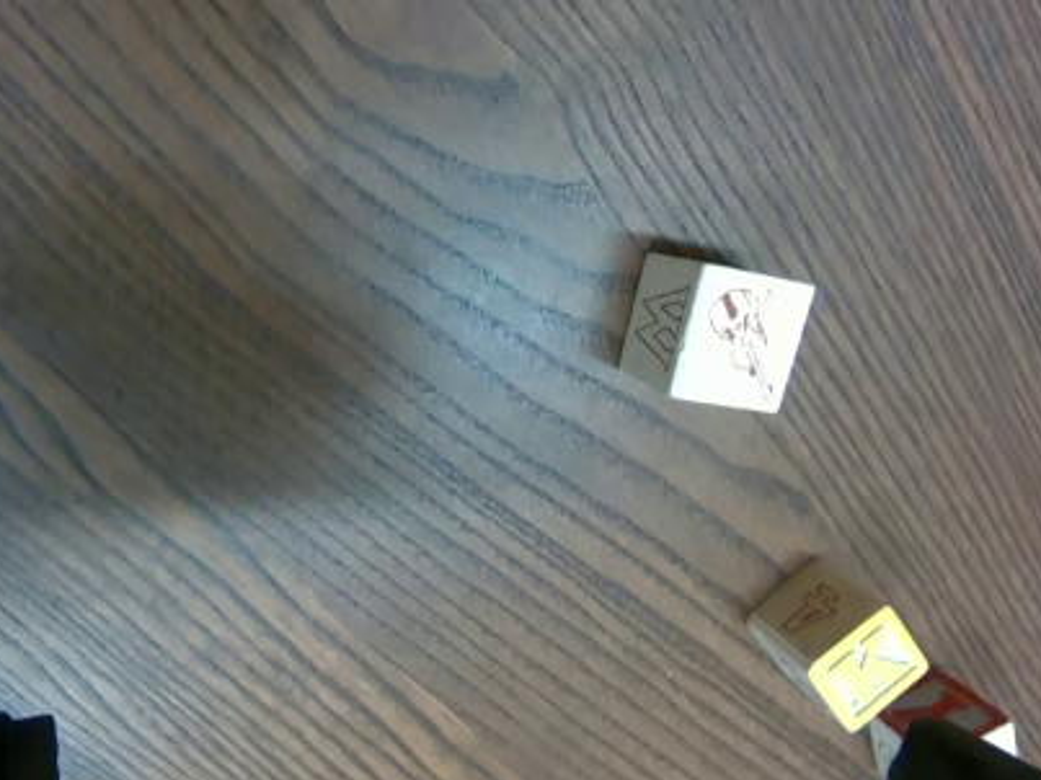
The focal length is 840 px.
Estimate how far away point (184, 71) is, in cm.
17.6
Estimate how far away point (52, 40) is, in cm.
16.8
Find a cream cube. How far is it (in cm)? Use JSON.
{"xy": [714, 331], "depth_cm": 19.0}
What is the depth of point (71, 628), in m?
0.207
